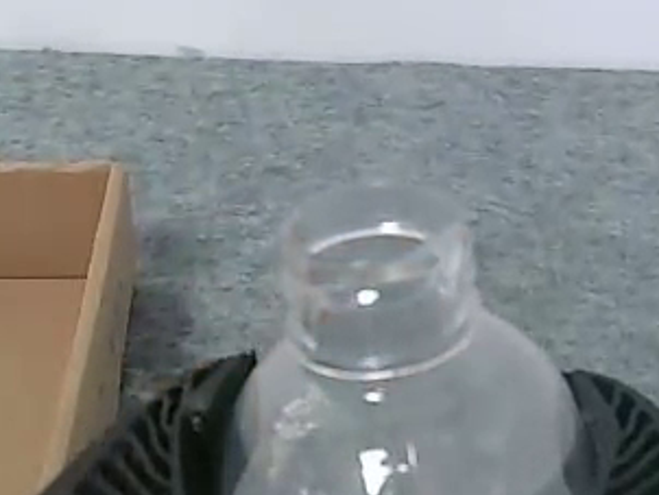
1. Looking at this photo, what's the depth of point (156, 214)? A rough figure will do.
About 15 in
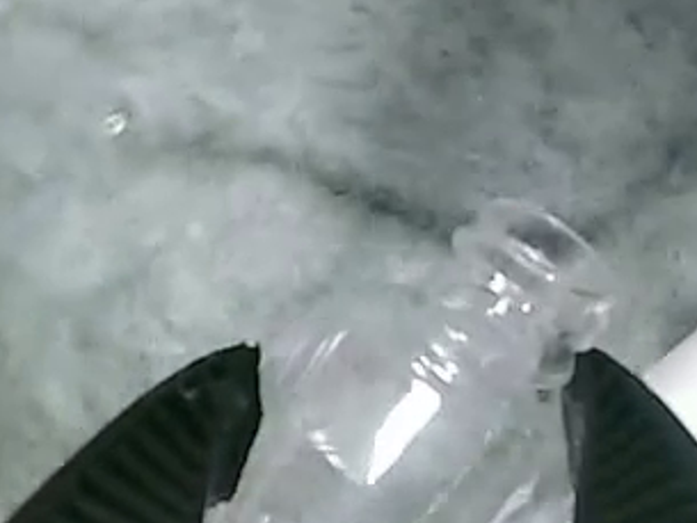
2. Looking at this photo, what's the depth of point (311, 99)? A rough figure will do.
About 6 in
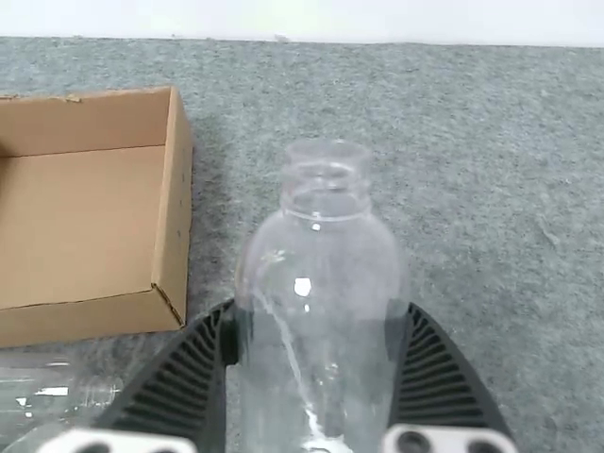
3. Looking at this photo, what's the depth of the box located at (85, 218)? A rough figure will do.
About 11 in
